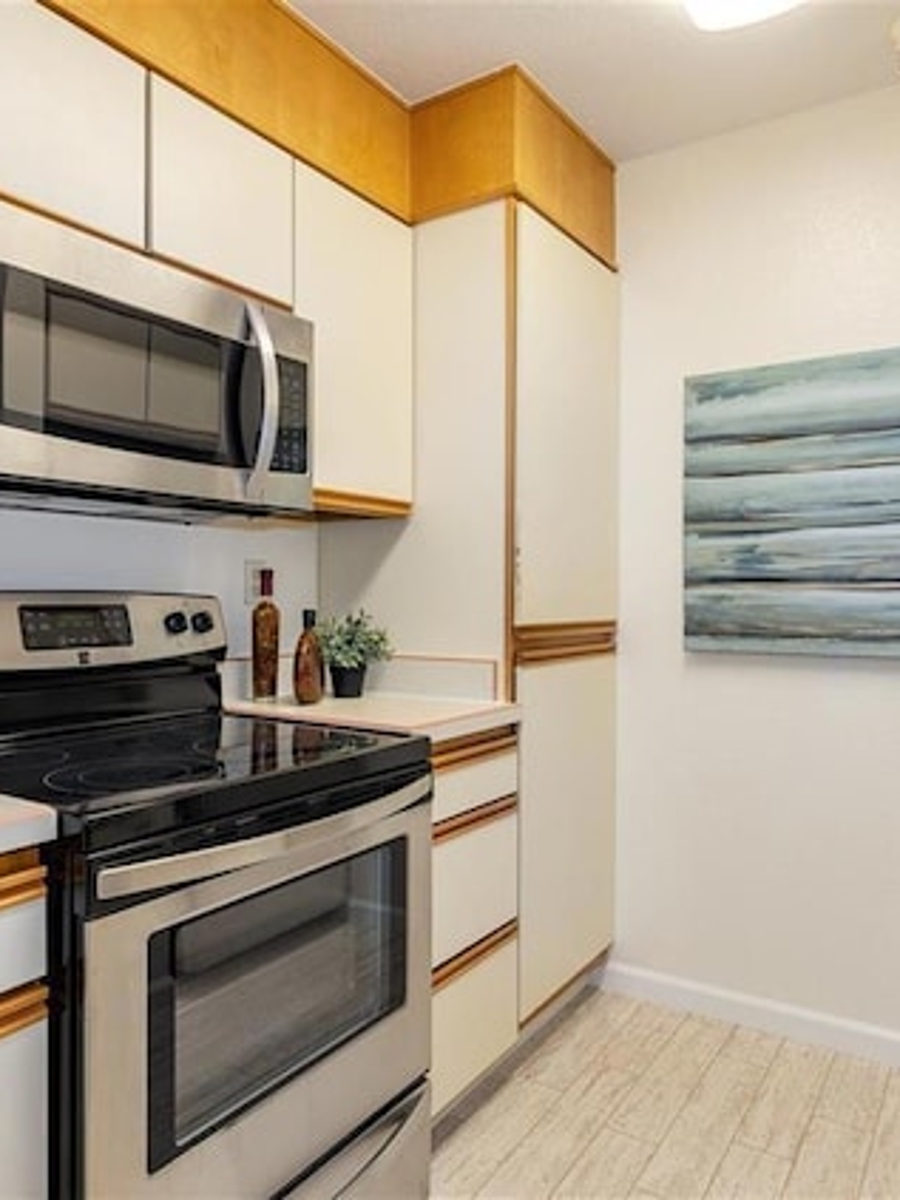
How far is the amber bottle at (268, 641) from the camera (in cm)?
218.8
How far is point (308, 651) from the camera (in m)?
2.16
